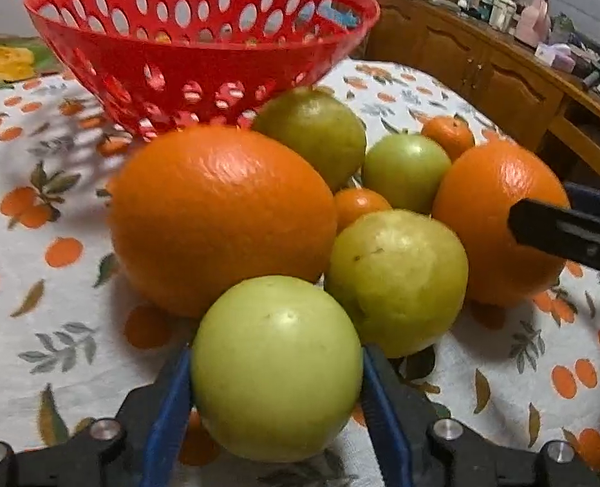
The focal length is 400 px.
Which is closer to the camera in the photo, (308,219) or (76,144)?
(308,219)

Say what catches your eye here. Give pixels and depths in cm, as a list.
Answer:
- yellow-green fruit (396, 280): 13.3 cm
- round pale green fruit (276, 367): 9.0 cm
- perforated red plastic basket (199, 49): 15.9 cm

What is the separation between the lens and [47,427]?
115mm

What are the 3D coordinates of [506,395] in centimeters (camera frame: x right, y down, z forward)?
(10.1, 7.3, 16.3)

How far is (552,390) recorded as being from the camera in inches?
6.64

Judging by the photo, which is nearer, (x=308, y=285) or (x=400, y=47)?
(x=308, y=285)

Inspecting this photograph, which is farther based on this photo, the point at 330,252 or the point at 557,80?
the point at 557,80

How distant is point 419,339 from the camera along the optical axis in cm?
14.0

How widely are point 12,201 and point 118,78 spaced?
9.9 centimetres

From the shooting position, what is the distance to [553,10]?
4.290 feet

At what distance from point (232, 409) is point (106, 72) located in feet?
0.58

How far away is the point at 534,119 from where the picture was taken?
115.5 centimetres

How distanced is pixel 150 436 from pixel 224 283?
62mm

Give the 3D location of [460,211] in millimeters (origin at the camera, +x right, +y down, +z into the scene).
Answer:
(74, -15, 171)

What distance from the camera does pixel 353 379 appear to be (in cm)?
10.0

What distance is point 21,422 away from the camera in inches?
4.40

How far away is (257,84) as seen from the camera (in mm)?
193

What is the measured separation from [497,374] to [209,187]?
0.16 metres
